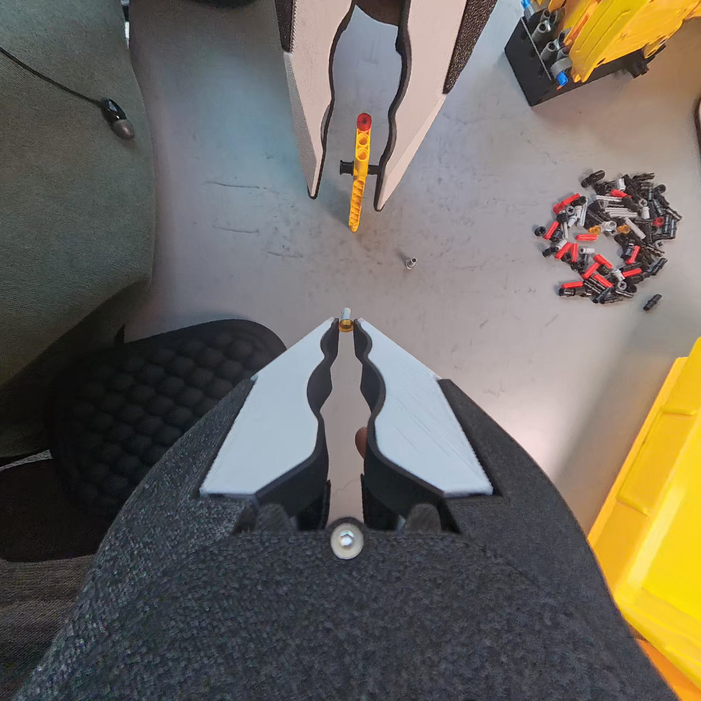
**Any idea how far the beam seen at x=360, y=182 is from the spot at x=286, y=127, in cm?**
around 12 cm

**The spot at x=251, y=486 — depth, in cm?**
around 6 cm

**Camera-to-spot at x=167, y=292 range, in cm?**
around 24 cm

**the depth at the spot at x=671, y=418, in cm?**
around 21 cm

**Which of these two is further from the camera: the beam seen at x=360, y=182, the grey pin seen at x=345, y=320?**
the beam

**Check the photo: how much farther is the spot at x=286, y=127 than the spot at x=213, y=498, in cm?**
around 18 cm

